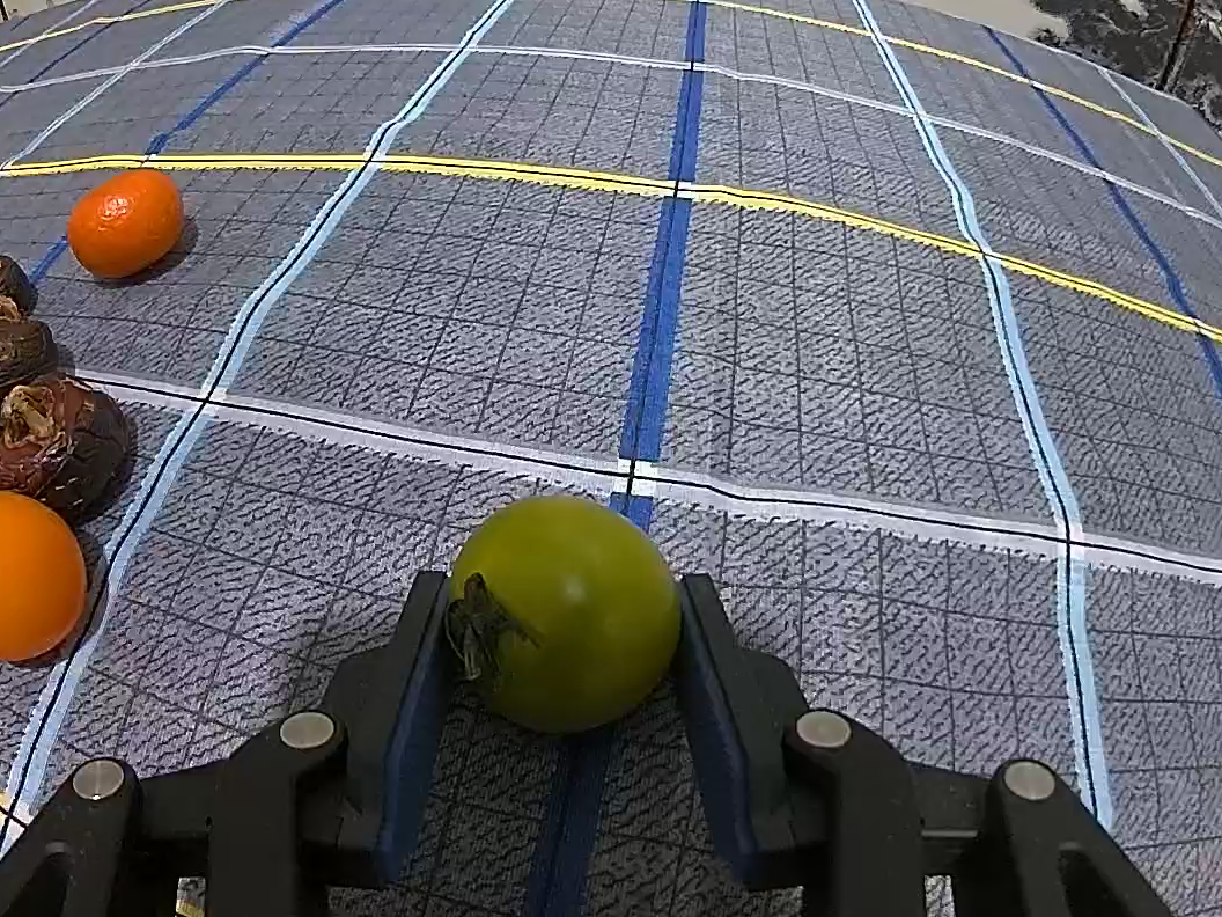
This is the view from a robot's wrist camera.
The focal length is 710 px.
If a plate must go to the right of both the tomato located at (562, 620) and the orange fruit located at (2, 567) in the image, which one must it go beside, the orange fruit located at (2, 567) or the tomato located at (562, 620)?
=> the tomato
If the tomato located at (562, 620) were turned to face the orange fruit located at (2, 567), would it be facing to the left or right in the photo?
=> left
